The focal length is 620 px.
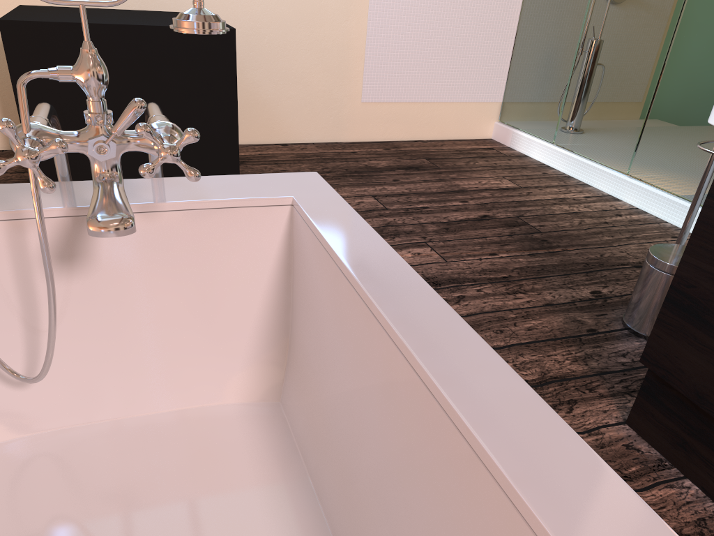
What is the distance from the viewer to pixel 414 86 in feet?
13.6

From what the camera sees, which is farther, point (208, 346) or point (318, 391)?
point (208, 346)

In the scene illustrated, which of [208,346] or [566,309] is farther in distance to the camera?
[566,309]

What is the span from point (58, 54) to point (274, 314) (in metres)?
1.89

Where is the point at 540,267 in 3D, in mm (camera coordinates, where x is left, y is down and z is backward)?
(-749, -102, -2520)

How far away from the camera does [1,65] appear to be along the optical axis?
330 centimetres

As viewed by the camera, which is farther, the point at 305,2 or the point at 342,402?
the point at 305,2

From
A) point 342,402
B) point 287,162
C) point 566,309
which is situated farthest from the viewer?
point 287,162

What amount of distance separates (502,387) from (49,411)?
806 mm

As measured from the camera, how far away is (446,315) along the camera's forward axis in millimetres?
740

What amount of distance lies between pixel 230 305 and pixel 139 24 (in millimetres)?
1879

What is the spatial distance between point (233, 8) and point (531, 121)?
202cm

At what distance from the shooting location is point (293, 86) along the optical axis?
12.7 feet

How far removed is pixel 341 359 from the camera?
2.96 ft

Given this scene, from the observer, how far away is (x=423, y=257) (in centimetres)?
254

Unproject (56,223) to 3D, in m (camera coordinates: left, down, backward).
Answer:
(0.47, -0.11, -0.98)

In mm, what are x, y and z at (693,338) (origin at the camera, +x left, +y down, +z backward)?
(-752, 103, -1380)

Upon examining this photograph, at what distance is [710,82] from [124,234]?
300 centimetres

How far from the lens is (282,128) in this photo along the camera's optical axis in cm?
399

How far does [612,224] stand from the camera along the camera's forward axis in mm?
3042

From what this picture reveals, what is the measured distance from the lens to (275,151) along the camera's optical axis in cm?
386

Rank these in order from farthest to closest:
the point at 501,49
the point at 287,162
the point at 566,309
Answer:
the point at 501,49 → the point at 287,162 → the point at 566,309

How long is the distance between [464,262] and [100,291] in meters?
1.72
